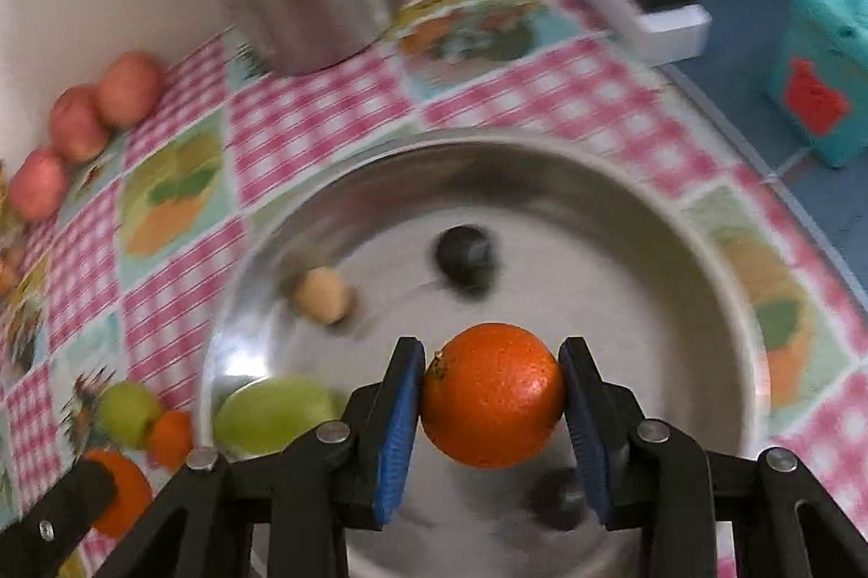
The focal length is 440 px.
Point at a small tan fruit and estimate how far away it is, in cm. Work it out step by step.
Position in the image: (325, 295)
Endpoints: (303, 274), (342, 321)
Size in the image = √((342 - 303)² + (321 - 274)²) = 61 px
True size ≈ 2.8 cm
Depth = focal length × true size / size in the image = 440 × 2.8 / 61 = 20.2 cm
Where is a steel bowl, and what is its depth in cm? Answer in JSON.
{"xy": [644, 282], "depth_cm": 18.0}
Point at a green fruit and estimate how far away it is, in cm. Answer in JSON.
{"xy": [271, 415], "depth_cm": 15.1}
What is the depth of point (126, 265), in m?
0.239
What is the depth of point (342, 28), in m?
0.268
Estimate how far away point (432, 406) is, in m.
0.103
